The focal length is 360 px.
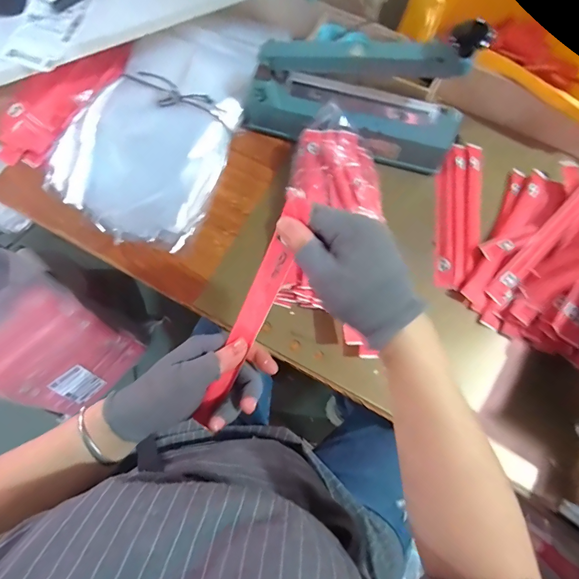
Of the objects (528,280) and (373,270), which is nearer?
(373,270)

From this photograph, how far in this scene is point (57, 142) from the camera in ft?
1.780

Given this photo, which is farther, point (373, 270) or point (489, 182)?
point (489, 182)

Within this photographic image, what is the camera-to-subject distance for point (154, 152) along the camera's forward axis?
0.522 meters

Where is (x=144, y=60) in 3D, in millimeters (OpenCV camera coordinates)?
(-221, -350, 548)

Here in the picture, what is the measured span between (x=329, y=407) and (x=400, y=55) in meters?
0.777

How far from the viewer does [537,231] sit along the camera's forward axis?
501 millimetres

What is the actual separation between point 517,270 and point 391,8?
28.82 inches

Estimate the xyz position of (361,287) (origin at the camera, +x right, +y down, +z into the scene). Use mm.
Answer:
(50, -1, 250)

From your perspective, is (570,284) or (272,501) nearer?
(272,501)

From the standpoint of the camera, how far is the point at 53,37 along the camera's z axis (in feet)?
1.588

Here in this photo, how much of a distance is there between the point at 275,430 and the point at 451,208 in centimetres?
40.9

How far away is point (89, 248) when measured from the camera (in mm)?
523

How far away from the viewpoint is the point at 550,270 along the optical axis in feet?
1.584

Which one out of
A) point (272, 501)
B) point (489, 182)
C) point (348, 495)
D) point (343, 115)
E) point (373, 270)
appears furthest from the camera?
point (489, 182)

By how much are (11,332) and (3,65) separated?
19.16 inches

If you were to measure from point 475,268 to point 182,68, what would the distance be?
1.751 feet

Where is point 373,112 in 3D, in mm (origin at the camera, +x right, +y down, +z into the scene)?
(117, -246, 500)

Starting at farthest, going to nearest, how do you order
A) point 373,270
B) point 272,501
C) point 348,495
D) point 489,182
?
point 489,182, point 348,495, point 272,501, point 373,270

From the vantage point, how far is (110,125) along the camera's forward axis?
52.9 centimetres

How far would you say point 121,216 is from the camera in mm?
526

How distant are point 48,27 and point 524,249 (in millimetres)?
717

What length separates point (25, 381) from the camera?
0.741 metres
